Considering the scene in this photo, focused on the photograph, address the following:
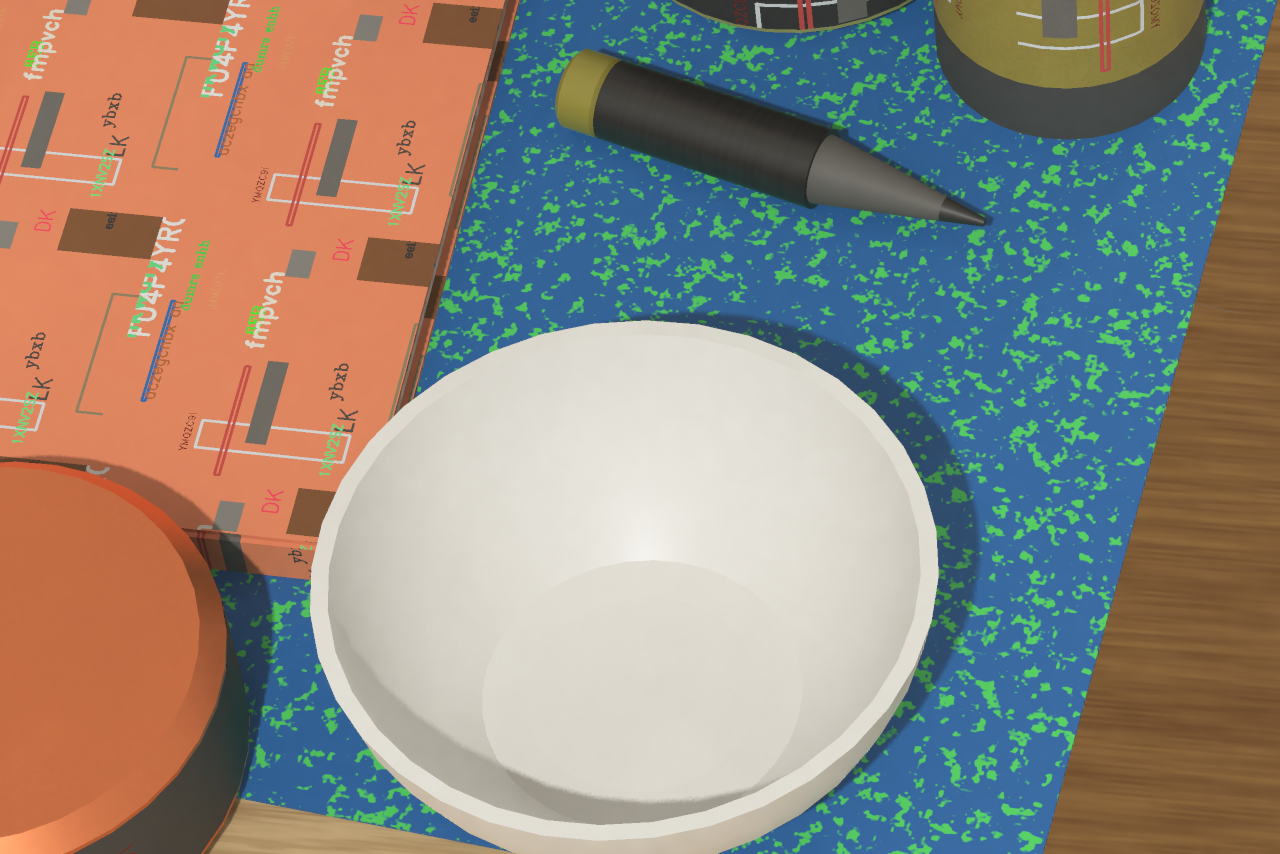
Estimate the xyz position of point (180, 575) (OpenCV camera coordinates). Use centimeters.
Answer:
(-7.9, 2.5, 90.3)

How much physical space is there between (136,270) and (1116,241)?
0.181 meters

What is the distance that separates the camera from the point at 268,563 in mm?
941

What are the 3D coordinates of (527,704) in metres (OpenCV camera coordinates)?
(-0.020, 0.048, 0.919)

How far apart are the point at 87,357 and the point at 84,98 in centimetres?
6.2

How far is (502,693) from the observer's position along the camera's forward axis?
3.019 ft

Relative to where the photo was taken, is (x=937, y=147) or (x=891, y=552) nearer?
(x=891, y=552)

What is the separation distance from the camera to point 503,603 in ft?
3.046

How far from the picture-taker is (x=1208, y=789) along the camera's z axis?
1661mm

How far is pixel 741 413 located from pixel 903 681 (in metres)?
0.073

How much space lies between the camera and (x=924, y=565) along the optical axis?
2.898 feet

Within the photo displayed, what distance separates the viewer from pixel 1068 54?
96.8 cm

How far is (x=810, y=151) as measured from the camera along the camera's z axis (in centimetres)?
97.2

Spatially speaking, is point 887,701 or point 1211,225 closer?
point 887,701

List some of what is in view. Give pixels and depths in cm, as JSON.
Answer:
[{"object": "bowl", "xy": [626, 590], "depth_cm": 93.1}]

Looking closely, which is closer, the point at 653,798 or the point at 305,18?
the point at 653,798

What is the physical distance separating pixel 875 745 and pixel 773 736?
0.018 meters

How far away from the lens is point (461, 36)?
3.287 ft
